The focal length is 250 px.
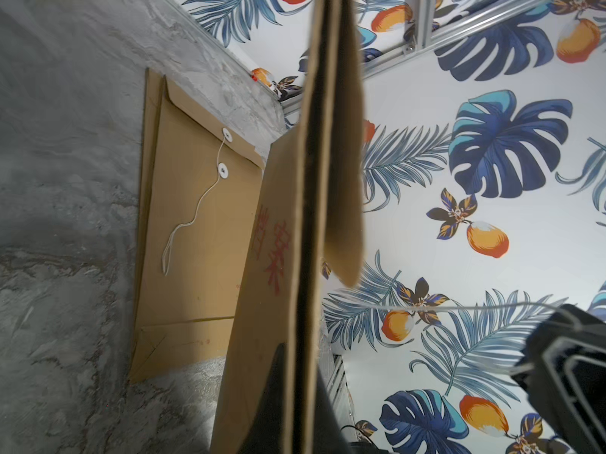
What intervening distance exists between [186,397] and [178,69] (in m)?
0.409

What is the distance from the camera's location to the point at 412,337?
2.285 feet

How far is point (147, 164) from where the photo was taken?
0.288 meters

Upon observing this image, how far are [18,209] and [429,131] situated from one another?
76.6 centimetres

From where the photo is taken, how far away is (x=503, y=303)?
616mm

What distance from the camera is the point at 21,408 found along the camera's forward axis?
0.559 ft

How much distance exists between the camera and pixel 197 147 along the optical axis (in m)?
0.363

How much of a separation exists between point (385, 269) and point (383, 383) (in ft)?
0.967

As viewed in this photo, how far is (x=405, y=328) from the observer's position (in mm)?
703

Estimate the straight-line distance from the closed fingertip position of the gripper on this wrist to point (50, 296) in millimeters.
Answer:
214

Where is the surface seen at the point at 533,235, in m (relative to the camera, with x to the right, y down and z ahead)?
(0.521, 0.016, 0.592)

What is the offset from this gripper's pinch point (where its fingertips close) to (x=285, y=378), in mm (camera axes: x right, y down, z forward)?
(-3, -4, -21)

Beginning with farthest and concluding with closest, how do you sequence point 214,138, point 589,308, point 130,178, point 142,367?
point 589,308 → point 214,138 → point 130,178 → point 142,367

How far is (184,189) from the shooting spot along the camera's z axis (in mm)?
329

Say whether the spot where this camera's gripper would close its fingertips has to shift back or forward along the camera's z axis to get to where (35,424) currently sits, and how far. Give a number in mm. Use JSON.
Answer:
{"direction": "forward", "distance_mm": 77}

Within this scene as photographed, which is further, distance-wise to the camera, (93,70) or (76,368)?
(93,70)

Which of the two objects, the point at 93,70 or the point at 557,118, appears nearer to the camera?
the point at 93,70

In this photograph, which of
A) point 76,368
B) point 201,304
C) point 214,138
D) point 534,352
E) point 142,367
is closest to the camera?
point 534,352

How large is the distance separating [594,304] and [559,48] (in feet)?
1.729

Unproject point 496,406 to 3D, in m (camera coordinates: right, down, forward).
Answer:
(0.451, 0.391, 0.627)

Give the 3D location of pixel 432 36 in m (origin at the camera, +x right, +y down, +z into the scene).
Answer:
(0.333, -0.462, 0.643)

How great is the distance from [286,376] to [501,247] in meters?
0.715

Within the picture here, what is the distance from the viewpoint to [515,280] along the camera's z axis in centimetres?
60.6

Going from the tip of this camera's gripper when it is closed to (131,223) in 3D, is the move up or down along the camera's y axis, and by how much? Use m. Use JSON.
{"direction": "up", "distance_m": 0.050}

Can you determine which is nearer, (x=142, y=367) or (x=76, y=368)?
(x=76, y=368)

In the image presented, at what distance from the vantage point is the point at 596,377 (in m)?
0.144

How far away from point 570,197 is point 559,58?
294 millimetres
